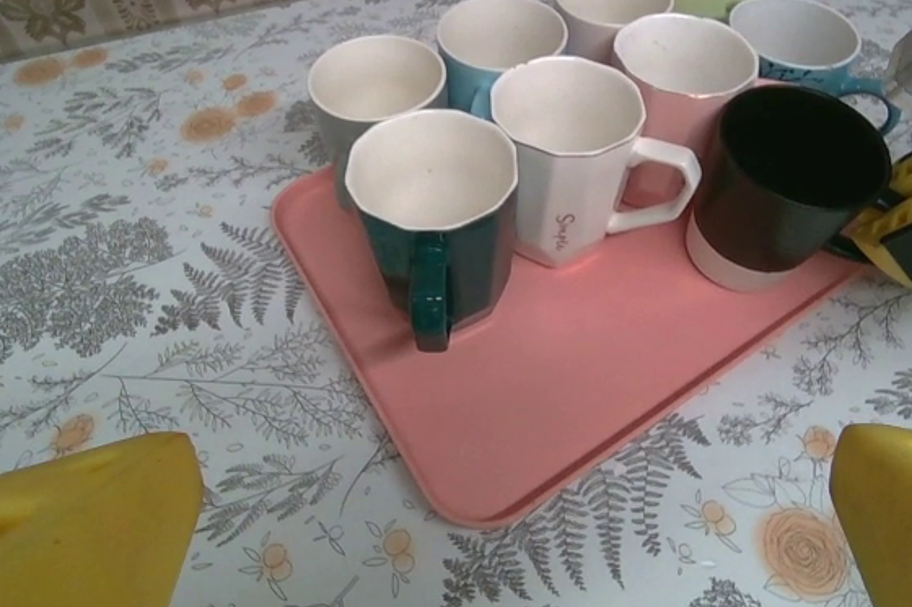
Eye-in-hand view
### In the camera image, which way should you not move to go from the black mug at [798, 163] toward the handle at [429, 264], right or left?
Right.

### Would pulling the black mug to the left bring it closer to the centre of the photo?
Yes.

